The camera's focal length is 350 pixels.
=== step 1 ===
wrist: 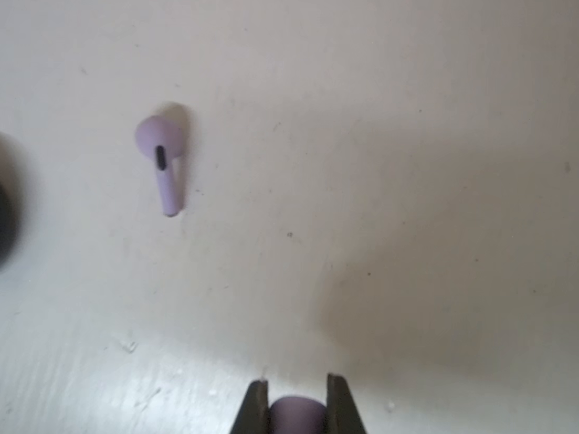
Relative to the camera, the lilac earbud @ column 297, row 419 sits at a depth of 9 cm.
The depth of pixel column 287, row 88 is 13 cm.
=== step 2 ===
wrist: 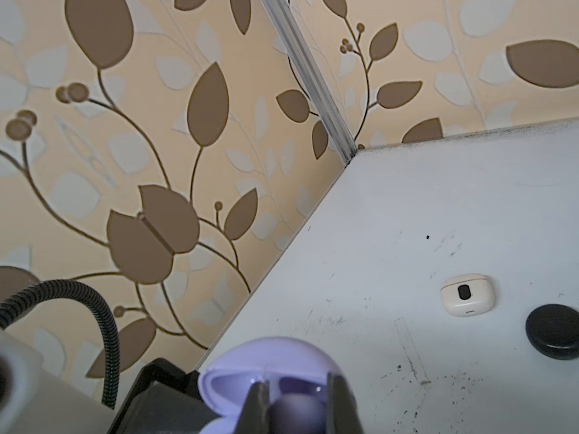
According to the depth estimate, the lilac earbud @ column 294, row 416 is 9 cm from the camera.
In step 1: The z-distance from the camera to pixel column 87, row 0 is 13 cm.
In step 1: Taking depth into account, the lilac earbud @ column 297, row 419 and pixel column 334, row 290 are 4 cm apart.
